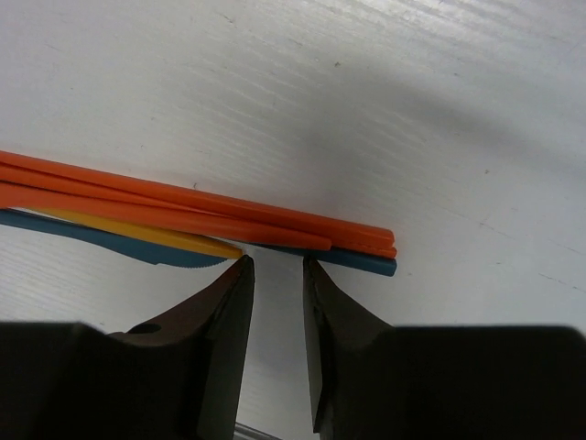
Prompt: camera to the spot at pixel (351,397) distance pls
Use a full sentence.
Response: The picture puts the spot at pixel (351,397) at a depth of 0.054 m.

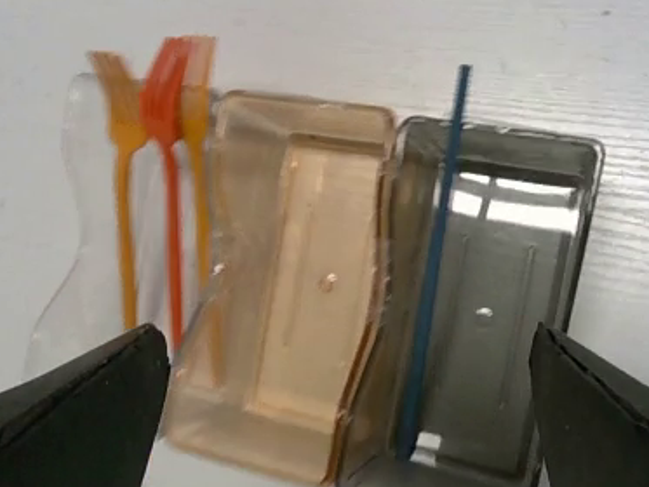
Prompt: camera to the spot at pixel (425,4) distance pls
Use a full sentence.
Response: The picture puts the spot at pixel (425,4) at a depth of 0.347 m.

